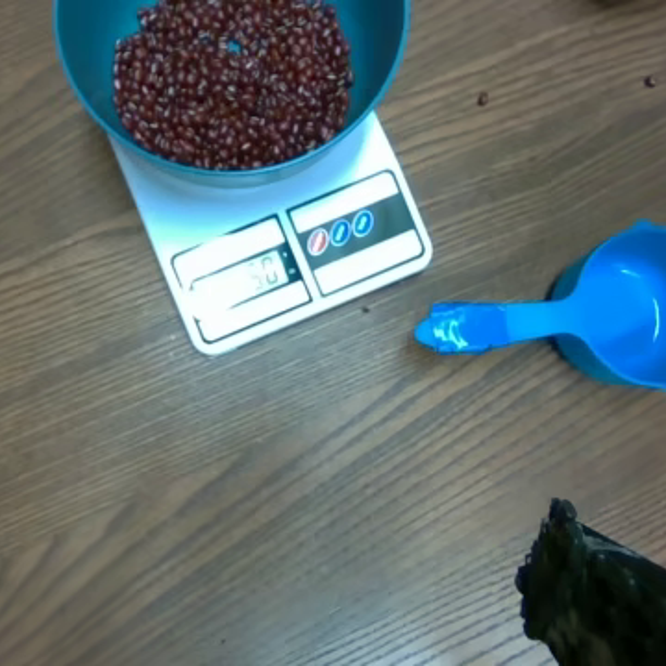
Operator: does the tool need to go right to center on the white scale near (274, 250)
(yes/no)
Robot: yes
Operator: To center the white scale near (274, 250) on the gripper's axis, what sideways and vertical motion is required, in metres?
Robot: In the end effector's frame, pointing the fingers straight at the white scale near (274, 250) calls for a shift of 0.010 metres right and 0.039 metres down.
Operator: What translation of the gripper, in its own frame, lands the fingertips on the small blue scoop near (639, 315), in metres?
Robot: The gripper should go 0.234 metres right, 0.078 metres down and 0.263 metres forward.
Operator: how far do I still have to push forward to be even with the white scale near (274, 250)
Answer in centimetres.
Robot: I'd say 26.8 centimetres.
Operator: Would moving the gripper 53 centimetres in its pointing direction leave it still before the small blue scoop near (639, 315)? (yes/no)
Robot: no
